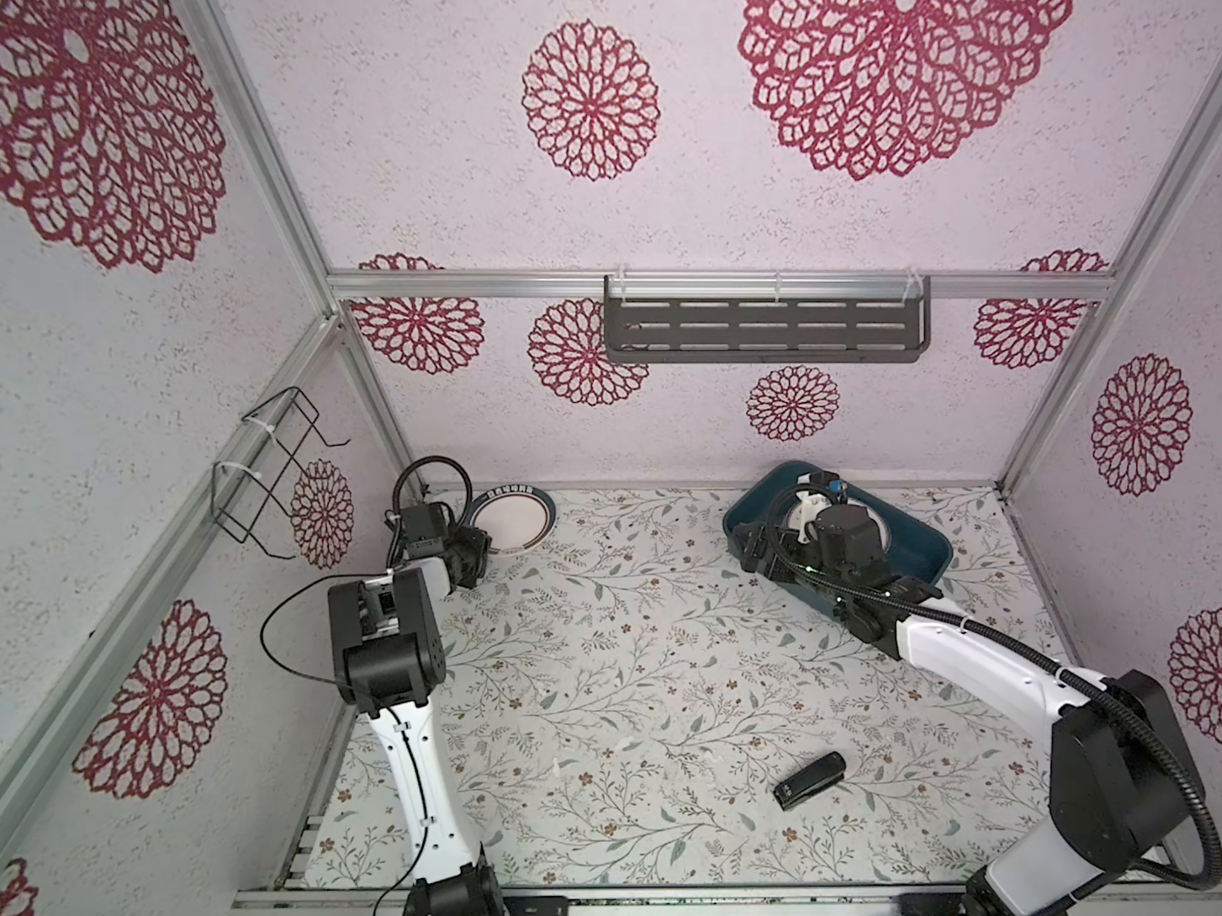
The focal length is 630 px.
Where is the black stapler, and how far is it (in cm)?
(833, 765), 84.8 cm
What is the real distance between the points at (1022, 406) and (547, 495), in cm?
91.1
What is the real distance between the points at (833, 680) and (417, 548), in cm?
65.7
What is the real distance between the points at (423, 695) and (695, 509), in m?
0.687
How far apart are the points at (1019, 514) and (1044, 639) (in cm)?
33.7
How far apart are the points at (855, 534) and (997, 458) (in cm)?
77.2
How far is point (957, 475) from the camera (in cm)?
129.2
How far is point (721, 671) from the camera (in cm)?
98.8
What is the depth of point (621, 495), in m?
1.236
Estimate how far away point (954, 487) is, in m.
1.258
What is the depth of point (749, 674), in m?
0.984
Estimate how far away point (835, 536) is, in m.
0.674
